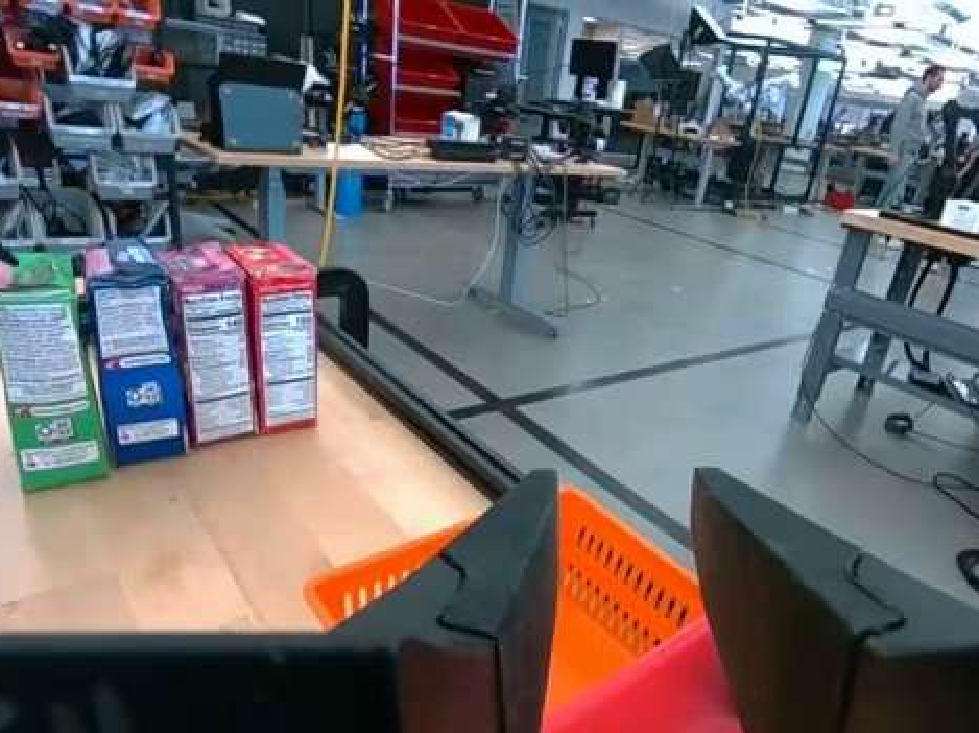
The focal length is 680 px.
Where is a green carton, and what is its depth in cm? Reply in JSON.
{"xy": [32, 299], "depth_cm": 34.7}
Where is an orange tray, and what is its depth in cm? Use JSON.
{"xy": [629, 596], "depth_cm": 33.8}
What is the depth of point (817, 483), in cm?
226.7
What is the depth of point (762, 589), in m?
0.077
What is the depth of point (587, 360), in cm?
295.5
